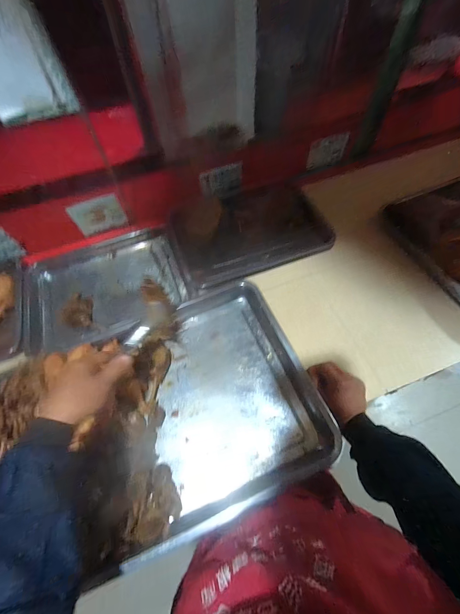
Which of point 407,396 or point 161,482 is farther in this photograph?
point 407,396

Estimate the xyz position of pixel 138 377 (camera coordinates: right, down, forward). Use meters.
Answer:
(-0.187, 0.143, 0.548)

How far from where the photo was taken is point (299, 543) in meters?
0.290

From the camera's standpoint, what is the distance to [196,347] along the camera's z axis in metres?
0.591

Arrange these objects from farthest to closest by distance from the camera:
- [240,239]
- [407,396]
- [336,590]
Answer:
[407,396] → [240,239] → [336,590]

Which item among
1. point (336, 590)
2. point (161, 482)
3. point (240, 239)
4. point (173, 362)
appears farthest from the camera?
point (240, 239)

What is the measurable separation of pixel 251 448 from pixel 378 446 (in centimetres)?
20.9

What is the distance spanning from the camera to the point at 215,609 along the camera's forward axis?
0.260 metres

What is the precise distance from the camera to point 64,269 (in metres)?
0.701

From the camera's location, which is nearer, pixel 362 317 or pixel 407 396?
pixel 362 317

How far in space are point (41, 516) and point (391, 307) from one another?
2.217ft

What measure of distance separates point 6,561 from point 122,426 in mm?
244

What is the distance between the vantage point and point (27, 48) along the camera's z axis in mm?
428

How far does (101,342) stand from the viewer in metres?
0.570

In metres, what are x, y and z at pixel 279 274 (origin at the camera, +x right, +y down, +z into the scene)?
(0.123, -0.079, 0.660)

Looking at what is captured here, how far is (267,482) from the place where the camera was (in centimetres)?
45.1

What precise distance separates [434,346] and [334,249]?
1.001 feet

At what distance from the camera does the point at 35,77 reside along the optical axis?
0.455 m

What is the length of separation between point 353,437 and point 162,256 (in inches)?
23.27

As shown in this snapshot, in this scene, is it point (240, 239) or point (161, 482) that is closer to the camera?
point (161, 482)

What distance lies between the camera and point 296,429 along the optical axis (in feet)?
1.596

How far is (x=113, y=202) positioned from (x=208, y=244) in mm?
282

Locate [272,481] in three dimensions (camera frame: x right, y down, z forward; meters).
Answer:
(0.071, 0.293, 0.451)
